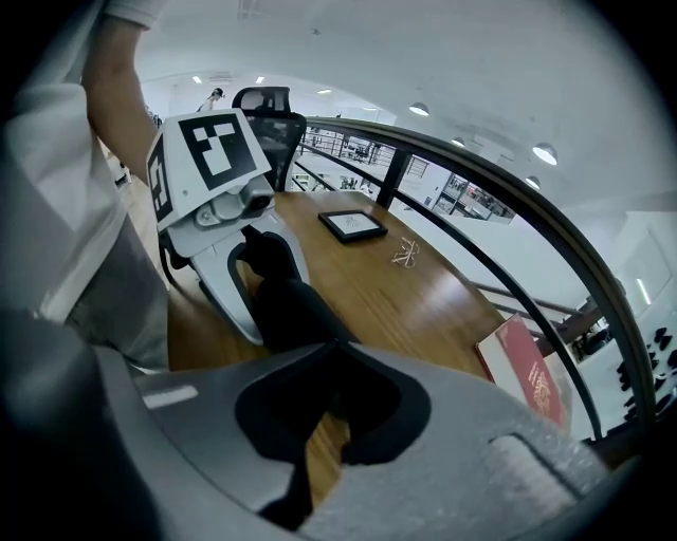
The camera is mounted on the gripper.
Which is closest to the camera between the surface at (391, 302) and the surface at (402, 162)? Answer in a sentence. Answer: Between the surface at (391, 302) and the surface at (402, 162), the lens is nearest to the surface at (391, 302).
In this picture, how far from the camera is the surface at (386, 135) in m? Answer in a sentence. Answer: The camera is separated from the surface at (386, 135) by 0.509 meters.
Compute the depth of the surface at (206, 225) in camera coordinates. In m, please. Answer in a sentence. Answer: Along the camera's viewing axis, the surface at (206, 225) is 0.095 meters out.
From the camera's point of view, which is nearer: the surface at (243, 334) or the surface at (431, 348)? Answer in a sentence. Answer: Weighing the surface at (243, 334) against the surface at (431, 348) for camera distance, the nearer is the surface at (243, 334).
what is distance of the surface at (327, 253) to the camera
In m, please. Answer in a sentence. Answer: Seen from the camera, the surface at (327, 253) lies at a depth of 0.310 meters.
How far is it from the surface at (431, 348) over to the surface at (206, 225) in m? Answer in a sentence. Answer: Measured point to point, the surface at (431, 348) and the surface at (206, 225) are 0.309 meters apart.
